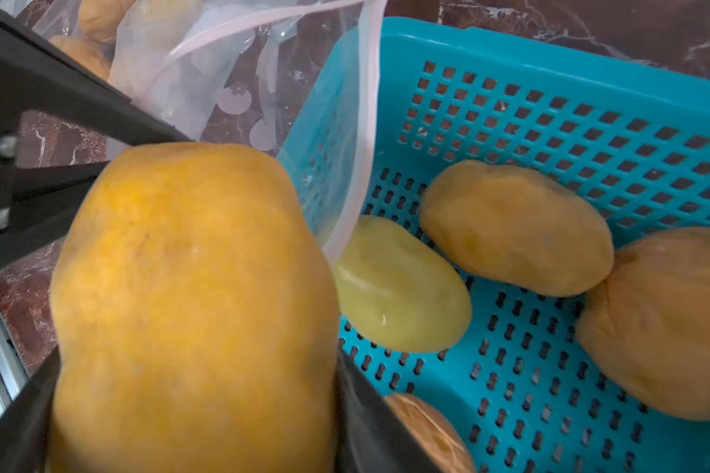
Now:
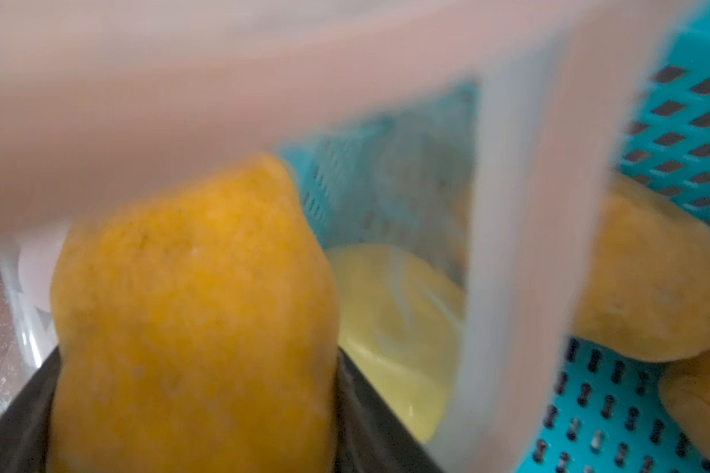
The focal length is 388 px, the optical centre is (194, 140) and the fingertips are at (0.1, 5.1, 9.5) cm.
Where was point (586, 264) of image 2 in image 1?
[499, 220]
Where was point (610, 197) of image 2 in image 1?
[514, 178]
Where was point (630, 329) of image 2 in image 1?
[531, 263]
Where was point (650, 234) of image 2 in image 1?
[540, 200]
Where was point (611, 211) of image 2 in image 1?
[514, 186]
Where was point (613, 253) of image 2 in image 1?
[515, 212]
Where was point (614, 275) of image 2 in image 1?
[517, 226]
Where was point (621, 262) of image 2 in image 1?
[521, 218]
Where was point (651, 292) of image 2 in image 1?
[541, 237]
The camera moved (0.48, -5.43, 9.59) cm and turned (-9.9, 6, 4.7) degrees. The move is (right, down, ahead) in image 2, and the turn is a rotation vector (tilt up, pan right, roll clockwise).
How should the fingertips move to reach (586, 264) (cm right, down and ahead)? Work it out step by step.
Same point in image 1: (499, 220)
Lens distortion: small
Without the rotation = (499, 220) rotated by (9.9, -6, -4.7) degrees = (437, 127)
Disparity in x = 437 - 586 = -149 px
Pixels from centre = 437 - 194 = 243 px
Depth = (focal length · move right - pixels from centre · move ahead) / disparity = (388 · 0.48 - 243 · 9.59) / (-149) = (186.24 - 2330.37) / (-149) = -2144.13 / (-149) = 14.4 cm
Right of the camera ≈ 14.6 cm
Down from the camera ≈ 4.3 cm
Offset = (right, down, depth) - fingertips = (14.6, 4.3, 14.4) - (0.1, 5.1, 9.5) = (14.5, -0.8, 4.9) cm
Between the fingers? no
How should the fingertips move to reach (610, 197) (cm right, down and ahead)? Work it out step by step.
Same point in image 1: (514, 178)
Lens distortion: small
Without the rotation = (514, 178) rotated by (9.9, -6, -4.7) degrees = (451, 88)
Disparity in x = 451 - 610 = -159 px
Pixels from centre = 451 - 194 = 257 px
Depth = (focal length · move right - pixels from centre · move ahead) / disparity = (388 · 0.48 - 257 · 9.59) / (-159) = (186.24 - 2464.63) / (-159) = -2278.39 / (-159) = 14.3 cm
Right of the camera = (x - centre x) · depth / focal length = (610 - 194) · 14.3 / 388 = 15.3 cm
Down from the camera = (y - centre y) · depth / focal length = (197 - 140) · 14.3 / 388 = 2.1 cm
Offset = (right, down, depth) - fingertips = (15.3, 2.1, 14.3) - (0.1, 5.1, 9.5) = (15.2, -3.0, 4.8) cm
Between the fingers? no
